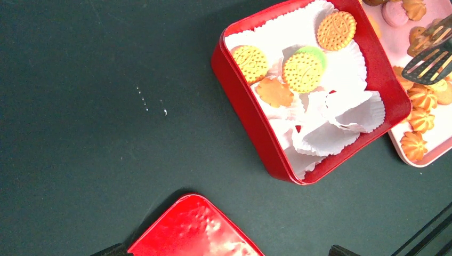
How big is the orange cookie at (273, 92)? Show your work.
True size ≈ 4.4 cm
Opposite edges: (259, 84), (291, 102)
Apparent size = √((291 − 259)² + (102 − 84)²) = 37 px
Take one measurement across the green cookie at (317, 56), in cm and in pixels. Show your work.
True size ≈ 3.7 cm
Opposite edges: (301, 47), (327, 62)
Apparent size = √((327 − 301)² + (62 − 47)²) = 30 px
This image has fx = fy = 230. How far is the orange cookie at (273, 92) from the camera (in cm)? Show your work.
Distance from the camera = focal length × true size ÷ apparent size = 230 × 4.4 ÷ 37 = 27.4 cm
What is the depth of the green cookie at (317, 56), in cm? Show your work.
Distance from the camera = focal length × true size ÷ apparent size = 230 × 3.7 ÷ 30 = 28.4 cm
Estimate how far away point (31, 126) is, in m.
0.23
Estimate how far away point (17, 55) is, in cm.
23.6
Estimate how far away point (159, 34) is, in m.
0.27
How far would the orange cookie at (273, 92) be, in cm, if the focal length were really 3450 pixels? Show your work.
Distance from the camera = focal length × true size ÷ apparent size = 3450 × 4.4 ÷ 37 = 410.3 cm
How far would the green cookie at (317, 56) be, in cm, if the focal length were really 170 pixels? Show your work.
Distance from the camera = focal length × true size ÷ apparent size = 170 × 3.7 ÷ 30 = 21.0 cm
